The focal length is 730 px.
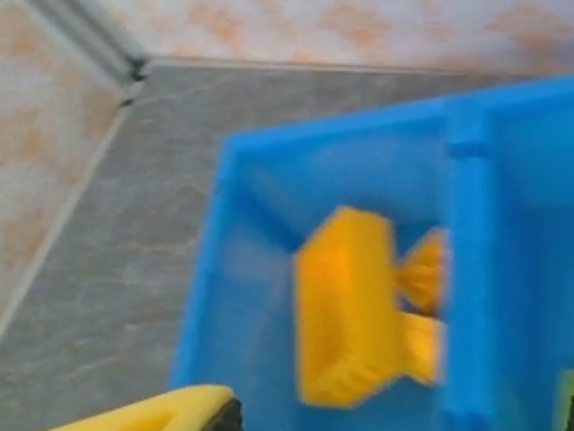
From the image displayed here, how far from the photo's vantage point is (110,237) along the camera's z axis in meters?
0.624

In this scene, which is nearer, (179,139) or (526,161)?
(526,161)

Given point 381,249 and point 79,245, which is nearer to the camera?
point 381,249

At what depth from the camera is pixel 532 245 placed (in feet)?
1.422

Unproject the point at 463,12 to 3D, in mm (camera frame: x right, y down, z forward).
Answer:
(122, -142, 487)

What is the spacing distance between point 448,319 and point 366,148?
5.12 inches

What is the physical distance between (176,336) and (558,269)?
27.1 cm

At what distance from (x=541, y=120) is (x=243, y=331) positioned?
0.658 feet

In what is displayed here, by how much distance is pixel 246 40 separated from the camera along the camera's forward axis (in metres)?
0.642

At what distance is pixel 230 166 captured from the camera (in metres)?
0.436

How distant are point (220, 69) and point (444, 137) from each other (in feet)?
1.035

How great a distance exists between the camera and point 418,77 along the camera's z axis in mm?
553

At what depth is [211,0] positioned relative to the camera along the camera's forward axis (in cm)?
61.0

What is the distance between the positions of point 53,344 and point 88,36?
287 millimetres

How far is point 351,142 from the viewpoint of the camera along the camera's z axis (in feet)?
1.369

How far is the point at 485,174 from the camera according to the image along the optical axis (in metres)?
0.350

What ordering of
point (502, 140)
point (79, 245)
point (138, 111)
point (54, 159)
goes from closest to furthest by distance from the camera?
point (502, 140) → point (79, 245) → point (138, 111) → point (54, 159)

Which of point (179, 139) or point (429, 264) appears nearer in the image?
point (429, 264)

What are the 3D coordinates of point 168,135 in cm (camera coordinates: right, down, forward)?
(-10.1, -7.1, 65.2)

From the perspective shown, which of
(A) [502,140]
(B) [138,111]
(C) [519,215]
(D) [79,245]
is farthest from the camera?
(B) [138,111]

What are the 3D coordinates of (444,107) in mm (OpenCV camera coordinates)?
(84, -58, 381)

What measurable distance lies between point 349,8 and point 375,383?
0.915 ft

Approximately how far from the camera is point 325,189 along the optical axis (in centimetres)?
46.3
